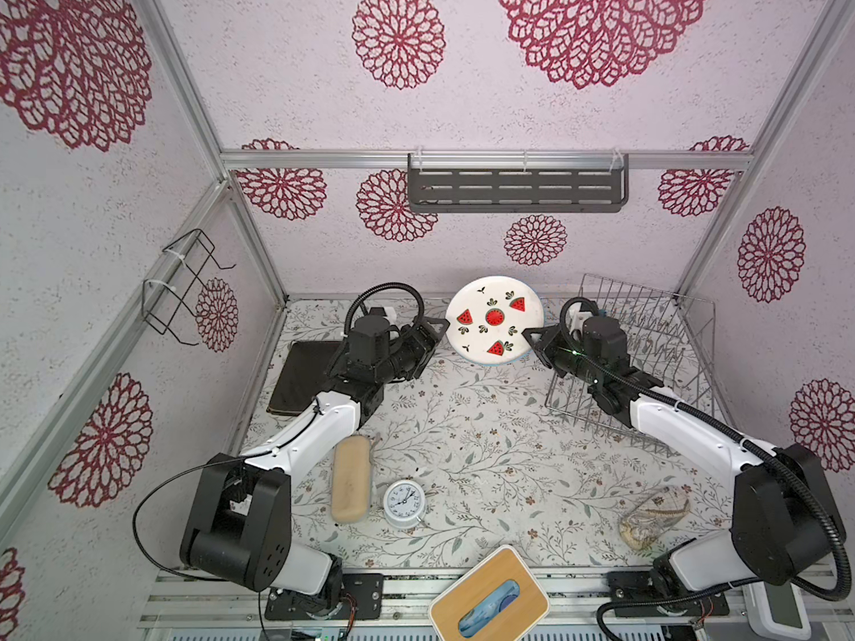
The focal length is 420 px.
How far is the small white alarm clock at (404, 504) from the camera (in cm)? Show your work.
True size ≈ 8.7 cm
Edge pixels: (382, 504), (427, 504)
Size in the image = 427 - 382 = 45 px
Depth = focal length · true size / size in the image = 420 · 8.7 / 45 = 81.2 cm
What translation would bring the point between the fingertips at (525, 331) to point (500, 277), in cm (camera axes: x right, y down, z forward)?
-4.7, -11.4, 3.5
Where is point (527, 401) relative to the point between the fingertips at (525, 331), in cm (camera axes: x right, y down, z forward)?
3.0, 16.6, 16.9
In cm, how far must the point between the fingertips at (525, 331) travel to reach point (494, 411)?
24.7
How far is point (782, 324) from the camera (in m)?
0.91
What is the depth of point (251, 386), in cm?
109.8
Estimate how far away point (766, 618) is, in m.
0.70
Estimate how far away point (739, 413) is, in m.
1.04
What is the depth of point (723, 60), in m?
0.81
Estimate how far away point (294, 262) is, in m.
1.18
